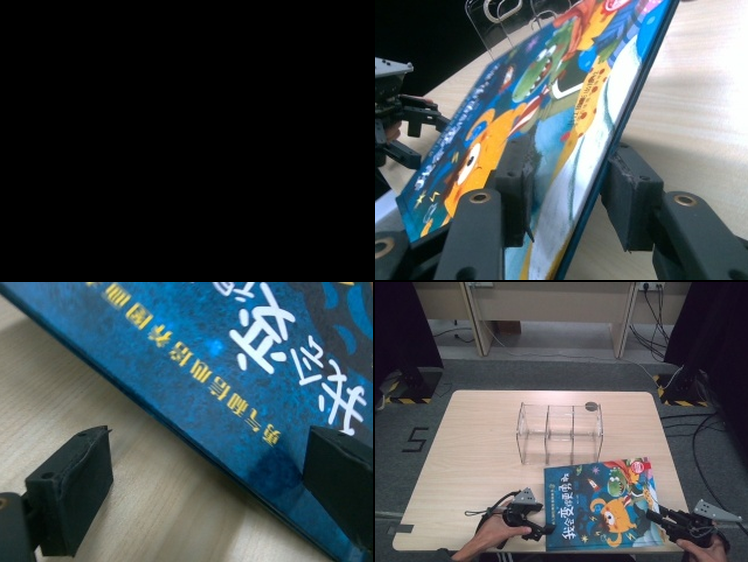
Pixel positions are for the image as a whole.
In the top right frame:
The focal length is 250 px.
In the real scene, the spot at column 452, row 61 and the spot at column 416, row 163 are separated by 1.34 metres, point to point.
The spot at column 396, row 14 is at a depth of 1.19 metres.
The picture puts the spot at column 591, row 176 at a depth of 0.08 metres.
